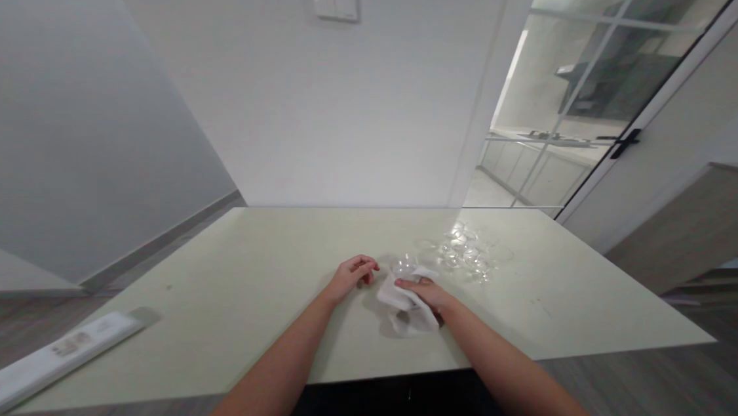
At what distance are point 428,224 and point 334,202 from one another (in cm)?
37.5

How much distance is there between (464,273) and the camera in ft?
1.669

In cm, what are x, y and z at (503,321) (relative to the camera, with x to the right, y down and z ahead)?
(27.9, 31.4, 38.4)

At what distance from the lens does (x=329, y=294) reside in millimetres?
422

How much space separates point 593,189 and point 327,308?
1.411m

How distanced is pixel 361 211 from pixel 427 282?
46.1 centimetres

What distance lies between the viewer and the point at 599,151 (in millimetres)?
1370

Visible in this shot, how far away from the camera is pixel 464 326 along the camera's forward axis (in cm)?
35.8

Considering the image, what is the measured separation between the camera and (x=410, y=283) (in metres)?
0.403

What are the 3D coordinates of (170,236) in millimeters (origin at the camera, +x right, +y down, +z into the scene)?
(-1653, 317, 2172)

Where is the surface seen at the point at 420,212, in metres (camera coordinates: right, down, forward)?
(0.197, 0.021, 0.754)

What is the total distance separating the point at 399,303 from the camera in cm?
38.8

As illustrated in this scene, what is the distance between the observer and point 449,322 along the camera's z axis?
377 mm

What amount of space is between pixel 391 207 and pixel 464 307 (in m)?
0.517

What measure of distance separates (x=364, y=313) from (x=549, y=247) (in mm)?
615

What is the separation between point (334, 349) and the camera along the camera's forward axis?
15.97 inches

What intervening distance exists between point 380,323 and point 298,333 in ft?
0.469

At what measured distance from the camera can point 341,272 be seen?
452 mm
